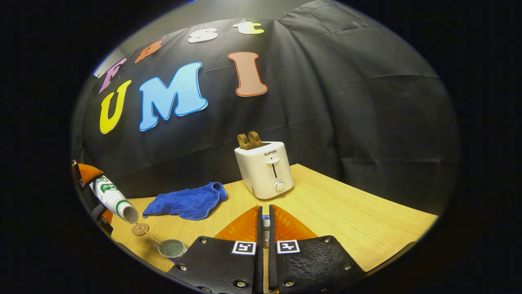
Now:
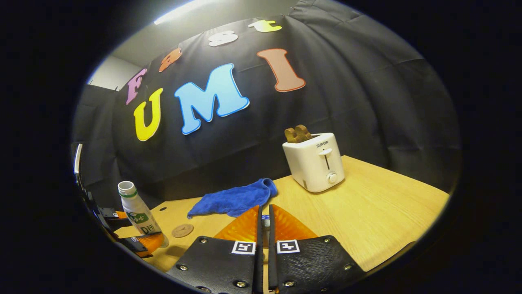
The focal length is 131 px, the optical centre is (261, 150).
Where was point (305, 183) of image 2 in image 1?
[253, 190]
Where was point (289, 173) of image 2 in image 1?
[240, 178]
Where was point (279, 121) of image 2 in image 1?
[235, 126]
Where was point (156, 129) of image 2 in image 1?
[116, 123]
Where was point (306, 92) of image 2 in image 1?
[267, 98]
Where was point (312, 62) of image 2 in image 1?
[280, 69]
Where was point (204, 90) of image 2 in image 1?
[167, 86]
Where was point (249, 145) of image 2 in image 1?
[202, 147]
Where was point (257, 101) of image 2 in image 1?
[216, 103]
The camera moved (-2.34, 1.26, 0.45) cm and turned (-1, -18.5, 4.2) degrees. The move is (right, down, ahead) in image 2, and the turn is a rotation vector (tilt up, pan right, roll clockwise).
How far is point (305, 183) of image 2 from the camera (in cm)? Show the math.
Match in image 1: (253, 190)
Lens distortion: too large to triangulate
Estimated depth ≈ 33.2 cm
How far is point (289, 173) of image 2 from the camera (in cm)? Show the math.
Match in image 1: (240, 178)
Lens distortion: small
With the camera's turn undone = (240, 178) rotated by (1, 18.5, -4.2) degrees = (285, 176)
Parallax in x = 285 − 289 = -4 px, too small to triangulate
Estimated depth ≈ 54.0 cm
